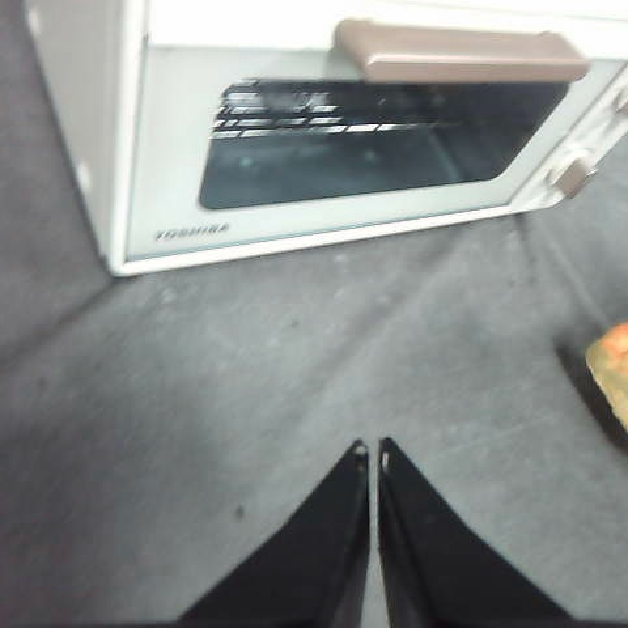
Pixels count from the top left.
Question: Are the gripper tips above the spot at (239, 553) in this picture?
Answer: yes

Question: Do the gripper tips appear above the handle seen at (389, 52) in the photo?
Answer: no

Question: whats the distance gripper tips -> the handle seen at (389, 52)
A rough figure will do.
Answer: 17 cm

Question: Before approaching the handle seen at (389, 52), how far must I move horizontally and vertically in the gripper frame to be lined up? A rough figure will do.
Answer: right: 1 cm; up: 9 cm

